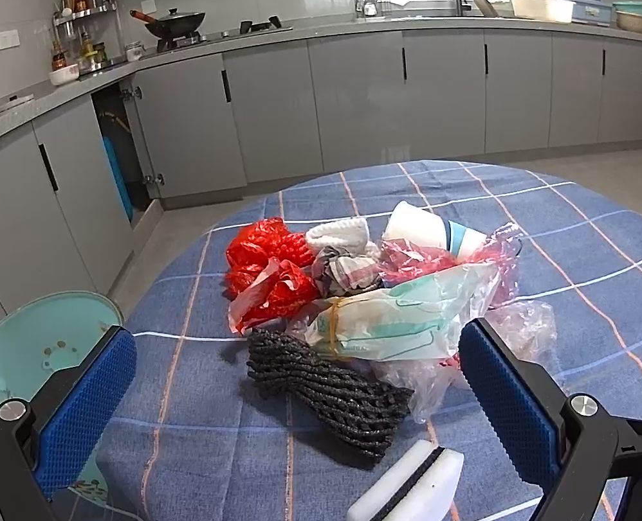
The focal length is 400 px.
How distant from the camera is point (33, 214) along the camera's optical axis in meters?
0.864

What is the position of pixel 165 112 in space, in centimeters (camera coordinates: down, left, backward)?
(-67.5, 71.7, -163.8)

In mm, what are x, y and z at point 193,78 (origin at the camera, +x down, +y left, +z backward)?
(-804, 561, -1566)

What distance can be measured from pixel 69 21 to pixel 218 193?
1.328 meters

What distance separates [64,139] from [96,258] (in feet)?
1.374

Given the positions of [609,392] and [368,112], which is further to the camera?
[368,112]

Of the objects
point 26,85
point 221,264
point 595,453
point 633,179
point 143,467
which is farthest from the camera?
point 633,179

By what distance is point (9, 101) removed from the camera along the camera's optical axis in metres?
0.986

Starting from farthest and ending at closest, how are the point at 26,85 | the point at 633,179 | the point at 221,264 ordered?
the point at 633,179 → the point at 26,85 → the point at 221,264

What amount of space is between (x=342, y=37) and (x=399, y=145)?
1.920 ft

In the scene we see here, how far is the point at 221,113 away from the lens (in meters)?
1.676

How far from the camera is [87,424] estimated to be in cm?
7.5

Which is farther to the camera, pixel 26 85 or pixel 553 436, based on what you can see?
pixel 26 85

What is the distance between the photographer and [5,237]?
0.745 metres

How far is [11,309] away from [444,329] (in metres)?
0.982

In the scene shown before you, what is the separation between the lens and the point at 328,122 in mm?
1751

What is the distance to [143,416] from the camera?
245 mm

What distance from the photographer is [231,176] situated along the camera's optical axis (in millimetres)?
1860

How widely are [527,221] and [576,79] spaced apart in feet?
6.371

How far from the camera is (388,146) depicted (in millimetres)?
1840

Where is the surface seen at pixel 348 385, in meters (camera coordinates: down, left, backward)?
(0.074, -0.017, -0.227)

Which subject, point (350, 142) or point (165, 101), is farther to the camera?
point (350, 142)

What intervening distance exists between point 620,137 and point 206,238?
101.54 inches
